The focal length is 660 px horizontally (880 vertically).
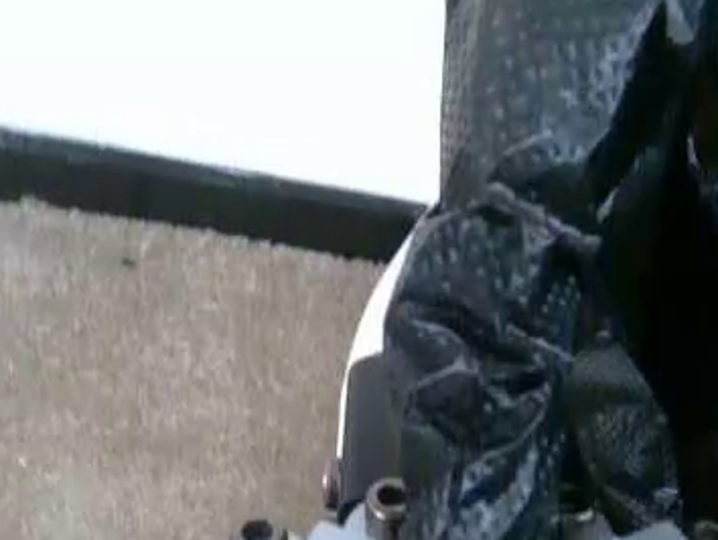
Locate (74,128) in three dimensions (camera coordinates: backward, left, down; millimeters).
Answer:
(-463, 196, -72)

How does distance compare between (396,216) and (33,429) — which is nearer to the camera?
(33,429)

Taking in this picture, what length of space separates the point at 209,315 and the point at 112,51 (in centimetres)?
15.1

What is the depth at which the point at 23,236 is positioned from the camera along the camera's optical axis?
487 mm

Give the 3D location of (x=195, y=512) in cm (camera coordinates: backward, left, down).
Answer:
(-42.5, 10.7, 11.9)

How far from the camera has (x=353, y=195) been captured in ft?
1.640

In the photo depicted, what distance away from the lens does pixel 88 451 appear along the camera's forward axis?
0.429 metres

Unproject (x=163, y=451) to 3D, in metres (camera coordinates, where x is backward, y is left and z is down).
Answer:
(-0.438, 0.131, 0.092)

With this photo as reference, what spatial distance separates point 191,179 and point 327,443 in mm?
175

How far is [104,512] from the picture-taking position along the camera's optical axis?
41.4cm

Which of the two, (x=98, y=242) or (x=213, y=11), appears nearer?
(x=213, y=11)

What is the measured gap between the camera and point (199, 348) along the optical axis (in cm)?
47.8

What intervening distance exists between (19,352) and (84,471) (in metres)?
0.081

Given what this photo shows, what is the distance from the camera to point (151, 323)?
1.567 ft

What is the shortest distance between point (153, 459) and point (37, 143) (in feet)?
0.607

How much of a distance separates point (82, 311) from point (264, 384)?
0.135 m

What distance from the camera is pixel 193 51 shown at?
0.422 meters

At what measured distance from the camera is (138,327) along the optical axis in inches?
18.69

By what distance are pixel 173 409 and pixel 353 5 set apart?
23.3 cm

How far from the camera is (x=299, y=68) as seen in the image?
16.85 inches
